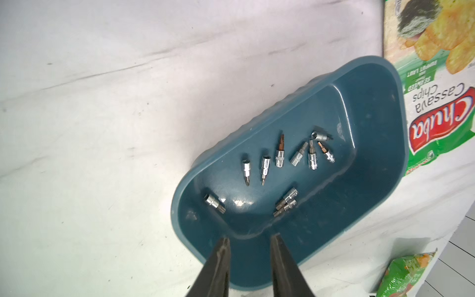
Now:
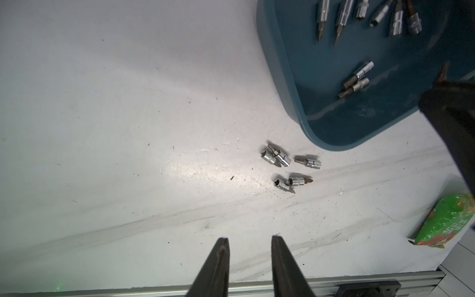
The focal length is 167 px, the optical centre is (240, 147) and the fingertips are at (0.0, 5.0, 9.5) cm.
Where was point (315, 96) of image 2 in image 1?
[254, 217]
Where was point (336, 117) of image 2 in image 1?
[273, 232]
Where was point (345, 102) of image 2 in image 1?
[281, 218]
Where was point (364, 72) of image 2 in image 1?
[291, 197]
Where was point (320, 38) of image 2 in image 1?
[247, 185]
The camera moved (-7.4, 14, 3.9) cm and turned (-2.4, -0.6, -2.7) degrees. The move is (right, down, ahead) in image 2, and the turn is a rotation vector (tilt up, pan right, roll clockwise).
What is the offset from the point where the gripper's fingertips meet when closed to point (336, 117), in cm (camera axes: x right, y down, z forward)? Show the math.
In image 1: (273, 232)
Lens distortion: small, but non-square pixels can throw off triangulation
Estimated depth: about 19.2 cm
Right of the camera: about 11.0 cm
Down from the camera: about -3.3 cm
Offset = (right, down, depth) - fingertips = (11.0, -3.3, 19.2) - (0.0, 5.0, 9.5) = (11.0, -8.3, 9.7) cm
Between the fingers? no
